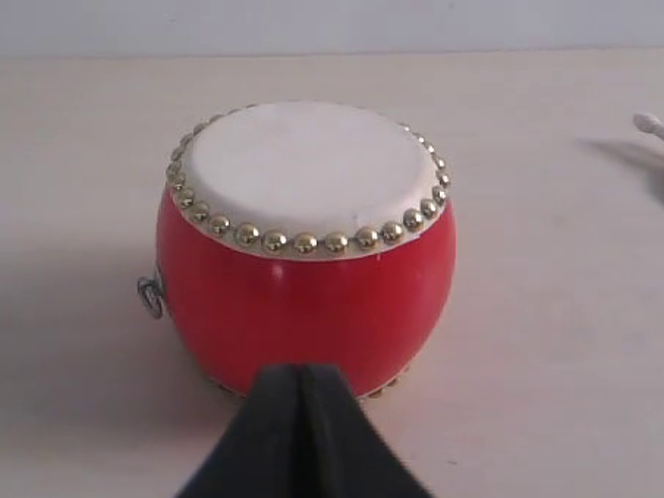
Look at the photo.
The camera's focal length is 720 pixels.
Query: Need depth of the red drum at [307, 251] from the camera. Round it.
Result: 11 inches
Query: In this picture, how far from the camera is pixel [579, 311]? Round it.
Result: 16 inches
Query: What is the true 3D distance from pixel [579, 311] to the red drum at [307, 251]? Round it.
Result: 8 inches
